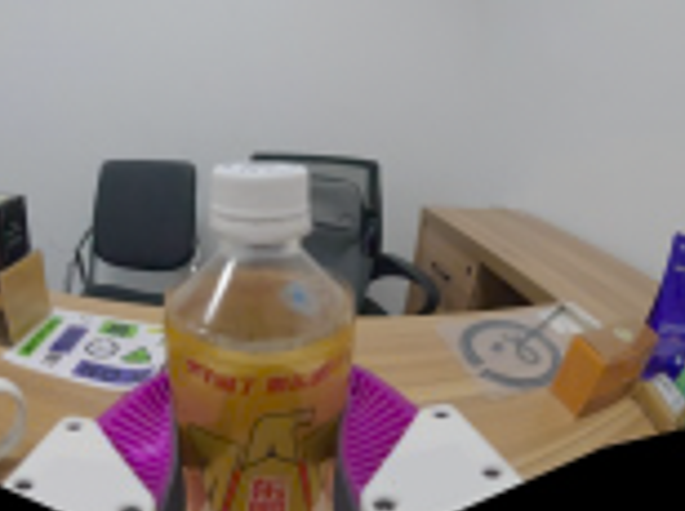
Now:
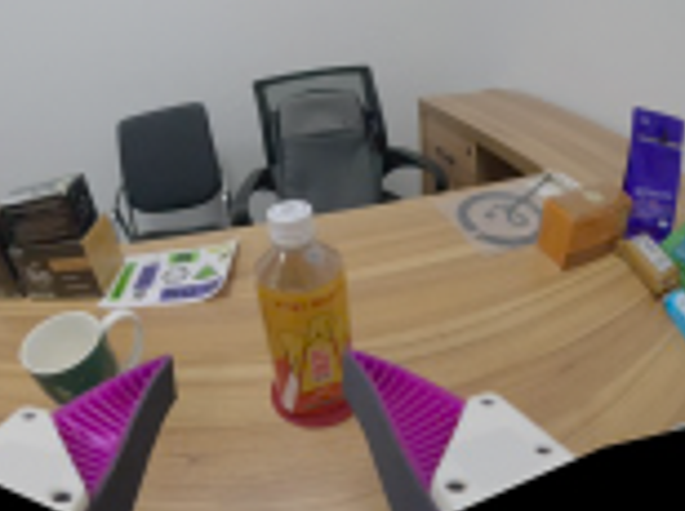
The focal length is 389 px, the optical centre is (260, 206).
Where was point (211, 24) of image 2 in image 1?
[224, 84]
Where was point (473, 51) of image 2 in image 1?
[486, 166]
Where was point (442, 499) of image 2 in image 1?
on the gripper
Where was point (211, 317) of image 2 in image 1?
hidden
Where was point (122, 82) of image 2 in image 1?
[119, 121]
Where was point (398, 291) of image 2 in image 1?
hidden
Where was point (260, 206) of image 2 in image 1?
hidden
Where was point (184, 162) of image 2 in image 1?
[160, 221]
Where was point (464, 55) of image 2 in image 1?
[476, 169]
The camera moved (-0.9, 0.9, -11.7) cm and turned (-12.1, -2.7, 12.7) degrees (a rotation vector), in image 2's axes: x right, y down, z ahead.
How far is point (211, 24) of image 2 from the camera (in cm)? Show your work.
In image 1: (224, 84)
Lens distortion: too large to triangulate
Estimated depth ≈ 143.1 cm
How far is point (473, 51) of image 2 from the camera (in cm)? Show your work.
In image 1: (486, 166)
Lens distortion: too large to triangulate
Estimated depth ≈ 149.4 cm
